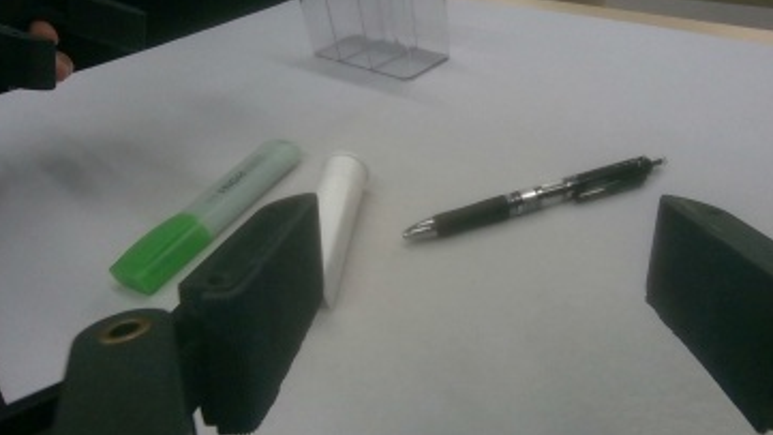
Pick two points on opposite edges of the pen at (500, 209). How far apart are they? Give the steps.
True size ≈ 13.7 cm
Endpoints: (403, 237), (651, 168)
Size in pixels = √((651 - 403)² + (237 - 168)²) = 257 px
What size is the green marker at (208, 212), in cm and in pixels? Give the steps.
True size ≈ 11.6 cm
Endpoints: (124, 284), (289, 144)
Size in pixels = √((289 - 124)² + (284 - 144)²) = 216 px
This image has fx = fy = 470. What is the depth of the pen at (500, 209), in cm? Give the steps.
Depth = focal length · true size / size in pixels = 470 · 13.7 / 257 = 25.1 cm
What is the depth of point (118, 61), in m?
0.47
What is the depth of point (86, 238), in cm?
25.3
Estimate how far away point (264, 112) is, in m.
0.36
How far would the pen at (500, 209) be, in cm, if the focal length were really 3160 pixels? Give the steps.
Depth = focal length · true size / size in pixels = 3160 · 13.7 / 257 = 168.5 cm
